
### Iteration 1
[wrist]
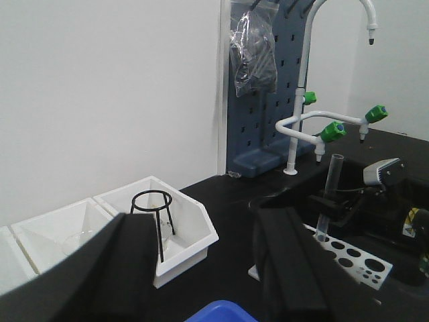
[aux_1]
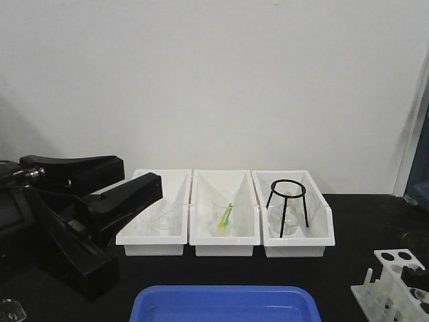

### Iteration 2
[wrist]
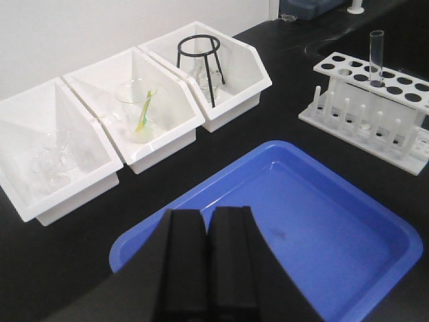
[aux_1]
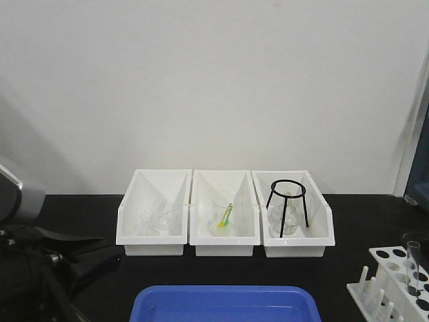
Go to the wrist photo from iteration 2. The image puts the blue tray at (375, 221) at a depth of 44 cm.
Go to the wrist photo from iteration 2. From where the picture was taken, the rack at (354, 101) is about 56 cm away.
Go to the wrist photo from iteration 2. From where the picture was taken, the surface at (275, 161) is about 56 cm away.
